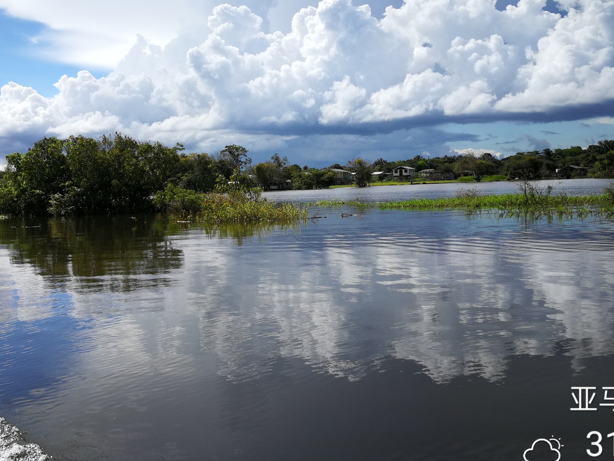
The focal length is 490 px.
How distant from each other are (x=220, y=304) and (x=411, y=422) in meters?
5.48

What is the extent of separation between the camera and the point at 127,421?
516cm

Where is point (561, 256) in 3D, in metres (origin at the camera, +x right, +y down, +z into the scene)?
(7.32, 0.74, 14.92)

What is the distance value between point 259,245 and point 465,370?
13.8m

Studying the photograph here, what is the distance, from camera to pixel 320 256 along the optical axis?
16296 millimetres

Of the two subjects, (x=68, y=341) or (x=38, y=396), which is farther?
(x=68, y=341)

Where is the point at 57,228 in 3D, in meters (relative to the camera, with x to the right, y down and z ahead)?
(-16.49, -0.12, 31.26)

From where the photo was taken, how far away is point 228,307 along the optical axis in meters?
9.59

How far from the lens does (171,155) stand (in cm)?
4926

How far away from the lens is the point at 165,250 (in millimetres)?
18720

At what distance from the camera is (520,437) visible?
5.00 meters

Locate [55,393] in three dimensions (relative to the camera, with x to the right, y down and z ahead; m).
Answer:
(-3.03, 1.96, 5.77)

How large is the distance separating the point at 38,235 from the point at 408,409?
2667 centimetres

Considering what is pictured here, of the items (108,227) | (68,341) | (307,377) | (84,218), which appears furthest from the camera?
(84,218)

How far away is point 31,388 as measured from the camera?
19.3ft

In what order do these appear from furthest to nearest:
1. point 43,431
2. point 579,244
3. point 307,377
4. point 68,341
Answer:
1. point 579,244
2. point 68,341
3. point 307,377
4. point 43,431

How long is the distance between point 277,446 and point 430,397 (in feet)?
6.39

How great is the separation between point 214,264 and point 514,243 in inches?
418

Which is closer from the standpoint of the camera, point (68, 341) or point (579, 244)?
point (68, 341)

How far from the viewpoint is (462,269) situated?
13216 millimetres

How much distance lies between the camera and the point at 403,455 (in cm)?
465

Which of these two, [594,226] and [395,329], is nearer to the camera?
[395,329]

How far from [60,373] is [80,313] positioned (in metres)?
3.14
